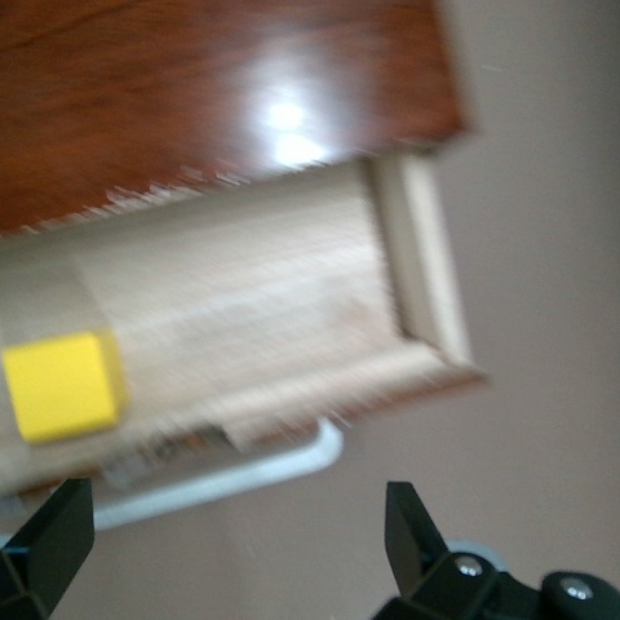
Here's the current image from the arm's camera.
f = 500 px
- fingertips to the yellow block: left by 100 mm, then up by 12 mm, then forward by 102 mm
